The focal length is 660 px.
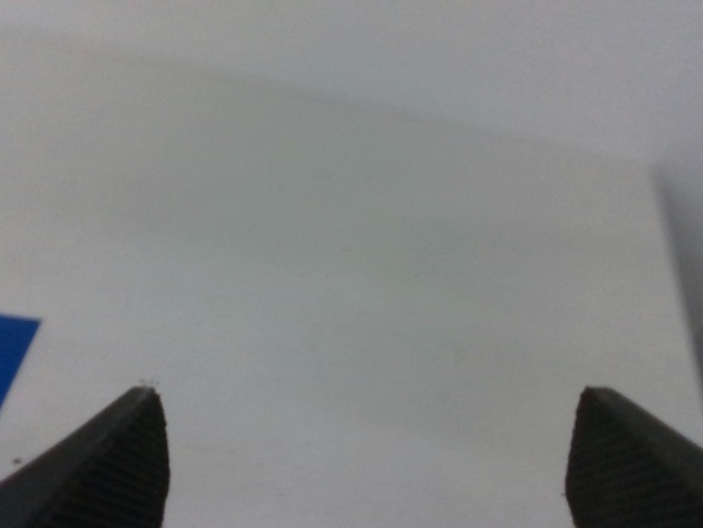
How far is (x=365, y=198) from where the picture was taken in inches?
19.69

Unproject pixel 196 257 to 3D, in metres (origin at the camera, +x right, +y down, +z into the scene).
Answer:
(-0.101, -0.004, 0.427)

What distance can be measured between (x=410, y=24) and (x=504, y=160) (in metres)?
0.137

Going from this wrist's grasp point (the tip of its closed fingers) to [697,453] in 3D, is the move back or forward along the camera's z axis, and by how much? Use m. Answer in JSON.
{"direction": "back", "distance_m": 0.024}

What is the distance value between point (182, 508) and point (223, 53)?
1.268 ft

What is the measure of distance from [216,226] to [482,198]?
21.1cm

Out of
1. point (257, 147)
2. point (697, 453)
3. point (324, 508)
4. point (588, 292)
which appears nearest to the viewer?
point (697, 453)

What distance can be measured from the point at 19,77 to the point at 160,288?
268 mm

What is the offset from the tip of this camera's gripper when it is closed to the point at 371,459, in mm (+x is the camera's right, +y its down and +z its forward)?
(8, 71, 231)

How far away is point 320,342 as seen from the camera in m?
0.394

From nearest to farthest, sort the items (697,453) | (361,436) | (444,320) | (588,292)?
(697,453)
(361,436)
(444,320)
(588,292)

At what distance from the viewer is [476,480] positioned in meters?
0.354

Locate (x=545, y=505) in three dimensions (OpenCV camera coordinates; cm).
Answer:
(10.1, 12.6, 35.1)

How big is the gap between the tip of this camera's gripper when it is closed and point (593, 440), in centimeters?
3.9

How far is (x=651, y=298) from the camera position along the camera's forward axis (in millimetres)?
478

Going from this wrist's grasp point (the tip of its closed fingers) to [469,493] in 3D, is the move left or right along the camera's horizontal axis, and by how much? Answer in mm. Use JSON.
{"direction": "right", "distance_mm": 59}

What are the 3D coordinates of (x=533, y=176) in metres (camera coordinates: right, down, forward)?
(0.151, -0.072, 0.559)

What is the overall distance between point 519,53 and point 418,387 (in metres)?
0.297

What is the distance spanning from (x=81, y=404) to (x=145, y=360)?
1.63 inches

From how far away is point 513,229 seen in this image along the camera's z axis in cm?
50.5

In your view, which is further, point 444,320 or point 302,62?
point 302,62

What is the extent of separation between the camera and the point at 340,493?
0.333 m

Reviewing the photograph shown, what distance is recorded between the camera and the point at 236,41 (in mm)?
553

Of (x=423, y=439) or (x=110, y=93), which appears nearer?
(x=423, y=439)

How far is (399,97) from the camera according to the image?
0.574 m

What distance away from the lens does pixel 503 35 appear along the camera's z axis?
52.5 centimetres

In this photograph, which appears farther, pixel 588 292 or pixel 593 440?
pixel 588 292
